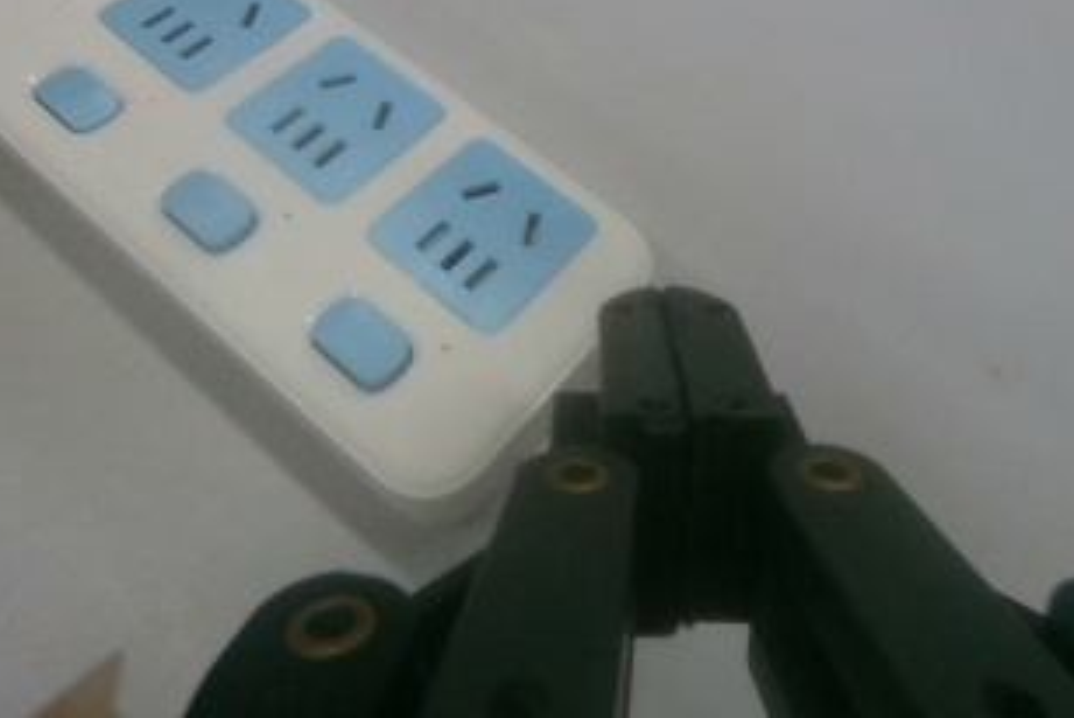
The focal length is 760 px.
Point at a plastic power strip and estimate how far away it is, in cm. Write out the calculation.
Pixel: (379, 250)
Edges: (162, 282), (383, 43)
Apparent span = √((383 − 162)² + (282 − 43)²) = 326 px
Real span ≈ 6.9 cm
Distance from the camera = focal length × real span ÷ apparent span = 760 × 6.9 ÷ 326 = 16.1 cm
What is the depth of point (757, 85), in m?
0.22
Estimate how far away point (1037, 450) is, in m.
0.18
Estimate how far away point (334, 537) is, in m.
0.15
